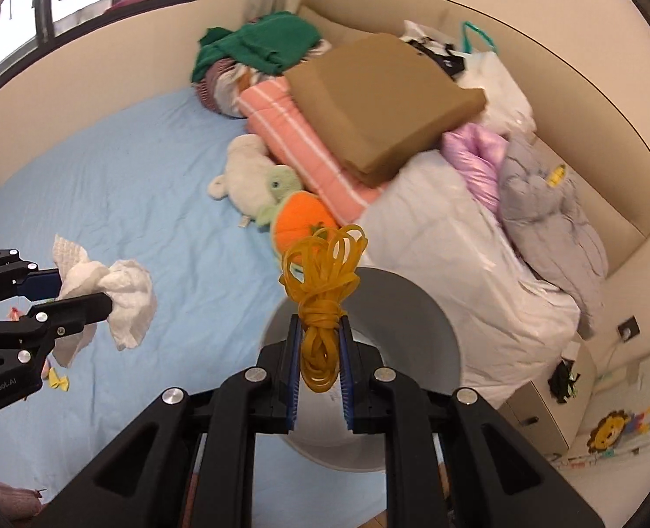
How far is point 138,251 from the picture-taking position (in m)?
0.532

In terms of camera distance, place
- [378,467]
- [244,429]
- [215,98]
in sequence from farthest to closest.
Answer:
[215,98] > [378,467] > [244,429]

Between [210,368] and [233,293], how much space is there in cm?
16.3

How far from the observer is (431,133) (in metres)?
0.420

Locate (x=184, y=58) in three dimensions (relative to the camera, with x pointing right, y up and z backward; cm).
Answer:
(-67.7, 99.1, -88.0)

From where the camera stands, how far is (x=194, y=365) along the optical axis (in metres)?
0.446

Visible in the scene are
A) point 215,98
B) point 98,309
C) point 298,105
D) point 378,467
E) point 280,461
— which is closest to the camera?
point 98,309

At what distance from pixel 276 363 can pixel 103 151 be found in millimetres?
1120

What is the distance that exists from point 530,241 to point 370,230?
0.905 feet

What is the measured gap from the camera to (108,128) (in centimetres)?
77.3

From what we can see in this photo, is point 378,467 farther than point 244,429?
Yes

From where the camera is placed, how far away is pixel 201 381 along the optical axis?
1.423ft

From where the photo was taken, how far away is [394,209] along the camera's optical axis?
1.398 ft

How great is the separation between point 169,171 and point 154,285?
1.258 feet

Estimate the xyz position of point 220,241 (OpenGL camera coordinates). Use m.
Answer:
(-0.244, 0.053, -0.590)

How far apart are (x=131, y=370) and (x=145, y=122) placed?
3.175ft

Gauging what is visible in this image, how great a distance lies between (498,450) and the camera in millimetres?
47

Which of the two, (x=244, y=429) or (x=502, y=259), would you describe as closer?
(x=244, y=429)

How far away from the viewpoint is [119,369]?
0.394 m

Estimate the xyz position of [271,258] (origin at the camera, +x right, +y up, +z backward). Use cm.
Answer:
(-11.9, 1.3, -59.3)

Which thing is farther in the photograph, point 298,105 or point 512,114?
point 298,105

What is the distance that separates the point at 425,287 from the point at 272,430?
0.365 metres

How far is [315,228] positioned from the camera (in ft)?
1.770
